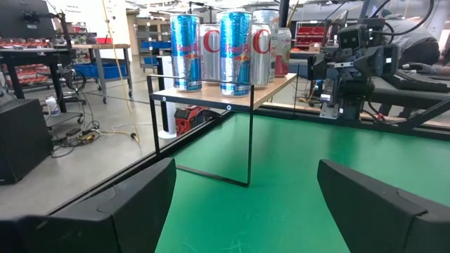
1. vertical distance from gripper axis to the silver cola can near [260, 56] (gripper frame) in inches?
up 1.5
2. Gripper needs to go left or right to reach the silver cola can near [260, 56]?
right
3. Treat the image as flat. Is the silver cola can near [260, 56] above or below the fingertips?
Above
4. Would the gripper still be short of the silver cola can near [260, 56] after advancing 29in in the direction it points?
No
